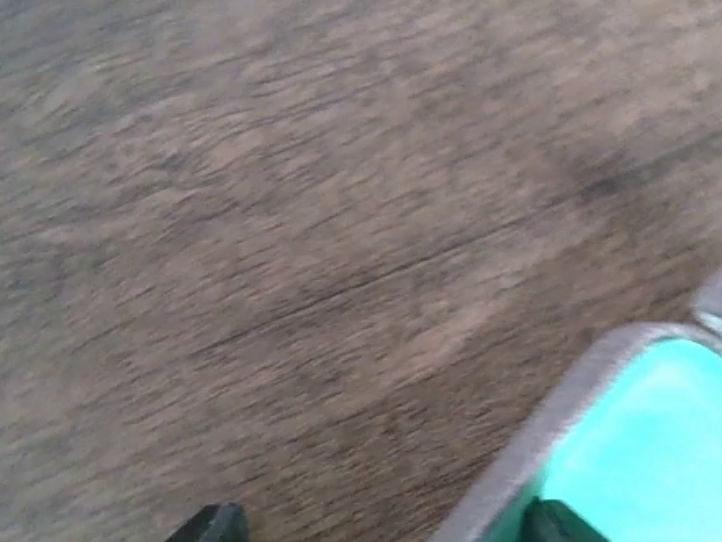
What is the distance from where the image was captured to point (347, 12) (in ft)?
0.32

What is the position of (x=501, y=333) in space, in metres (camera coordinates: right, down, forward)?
(0.022, 0.010, 0.097)

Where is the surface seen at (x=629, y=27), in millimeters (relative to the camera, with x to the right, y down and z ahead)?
(41, -37, 97)

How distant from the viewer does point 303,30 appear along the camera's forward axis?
0.325 feet

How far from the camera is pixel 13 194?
0.10 meters

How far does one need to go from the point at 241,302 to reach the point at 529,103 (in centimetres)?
5.3

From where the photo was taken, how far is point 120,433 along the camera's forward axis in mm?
99

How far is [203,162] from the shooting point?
0.10 metres

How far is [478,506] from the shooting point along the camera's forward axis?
0.309 ft

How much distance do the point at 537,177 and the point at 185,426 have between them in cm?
6.6

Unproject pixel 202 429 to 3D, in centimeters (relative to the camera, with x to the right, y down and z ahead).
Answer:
(-2.4, 2.5, 9.8)

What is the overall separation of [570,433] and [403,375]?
0.03 m

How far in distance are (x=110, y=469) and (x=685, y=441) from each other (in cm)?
8.8

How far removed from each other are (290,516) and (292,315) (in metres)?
0.03

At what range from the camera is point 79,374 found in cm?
9.9

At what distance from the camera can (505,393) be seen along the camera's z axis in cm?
9.7

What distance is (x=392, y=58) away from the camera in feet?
0.32
